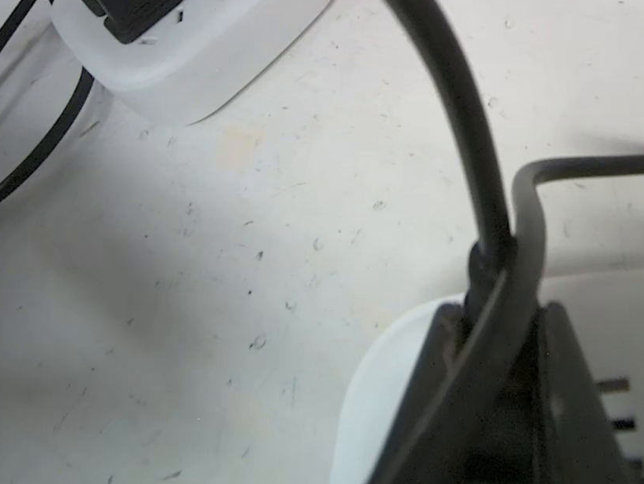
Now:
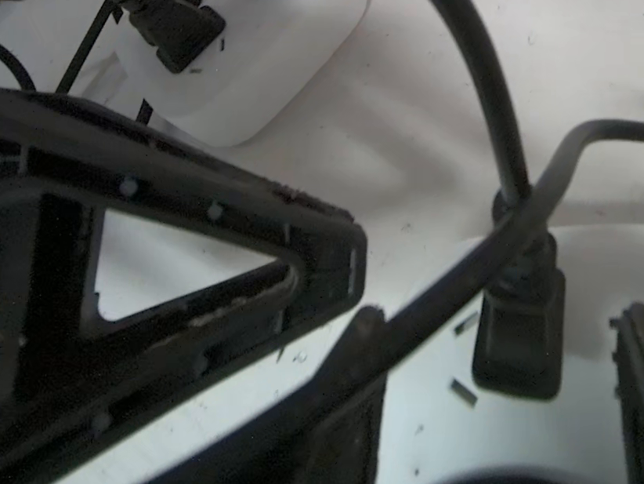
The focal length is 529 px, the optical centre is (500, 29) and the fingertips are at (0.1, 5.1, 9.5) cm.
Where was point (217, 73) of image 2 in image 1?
[172, 45]
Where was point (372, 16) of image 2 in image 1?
[342, 1]
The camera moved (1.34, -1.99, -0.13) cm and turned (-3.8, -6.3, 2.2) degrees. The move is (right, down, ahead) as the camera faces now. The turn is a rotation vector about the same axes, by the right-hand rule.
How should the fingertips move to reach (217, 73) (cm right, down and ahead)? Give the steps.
Same point in image 1: (172, 45)
Lens distortion: small
Without the rotation = (172, 45) rotated by (3.8, 6.3, -2.2) degrees = (248, 21)
Parallax in y = 21 - 73 = -52 px
Pixels from centre = 21 - 29 = -8 px
Depth = (focal length * move down - pixels from centre * move ahead) / parallax = (529 * (-1.99) - (-8) * (-0.13)) / (-52) = (-1052.71 - 1.04) / (-52) = -1053.75 / (-52) = 20.3 cm
Right of the camera = (x - centre x) * depth / focal length = (217 - 500) * 20.3 / 529 = -10.9 cm
Down from the camera = (y - centre y) * depth / focal length = (73 - 29) * 20.3 / 529 = 1.7 cm
Offset = (right, down, depth) - fingertips = (-10.9, 1.7, 20.3) - (0.1, 5.1, 9.5) = (-11.0, -3.4, 10.8) cm
Between the fingers? no
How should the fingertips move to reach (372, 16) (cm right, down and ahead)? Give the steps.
Same point in image 1: (342, 1)
Lens distortion: small
Without the rotation = (342, 1) rotated by (3.8, 6.3, -2.2) degrees = (401, -28)
Parallax in y = -28 - 16 = -44 px
Pixels from centre = -28 - 29 = -57 px
Depth = (focal length * move down - pixels from centre * move ahead) / parallax = (529 * (-1.99) - (-57) * (-0.13)) / (-44) = (-1052.71 - 7.41) / (-44) = -1060.12 / (-44) = 24.1 cm
Right of the camera = (x - centre x) * depth / focal length = (372 - 500) * 24.1 / 529 = -5.8 cm
Down from the camera = (y - centre y) * depth / focal length = (16 - 29) * 24.1 / 529 = -0.6 cm
Offset = (right, down, depth) - fingertips = (-5.8, -0.6, 24.1) - (0.1, 5.1, 9.5) = (-5.9, -5.7, 14.6) cm
Between the fingers? no
